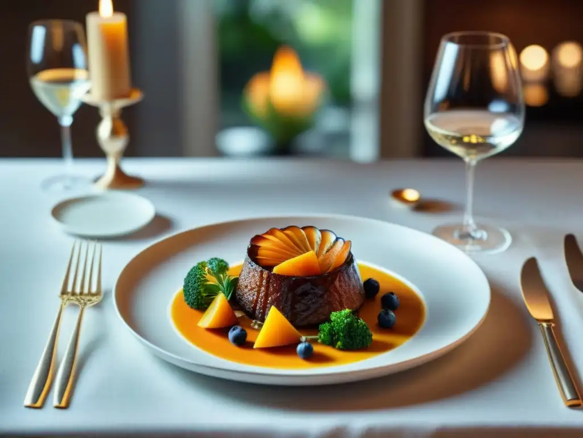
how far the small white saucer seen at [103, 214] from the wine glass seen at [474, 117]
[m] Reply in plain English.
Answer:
My estimate is 0.377m.
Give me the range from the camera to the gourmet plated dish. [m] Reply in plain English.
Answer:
Roughly 0.906m from the viewpoint.
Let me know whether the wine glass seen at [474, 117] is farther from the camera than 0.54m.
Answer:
yes
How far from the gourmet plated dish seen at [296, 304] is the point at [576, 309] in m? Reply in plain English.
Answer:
0.232m or so.
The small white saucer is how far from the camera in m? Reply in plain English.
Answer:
Looks like 1.142m.
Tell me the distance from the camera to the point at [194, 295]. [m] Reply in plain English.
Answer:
Roughly 0.915m from the viewpoint.
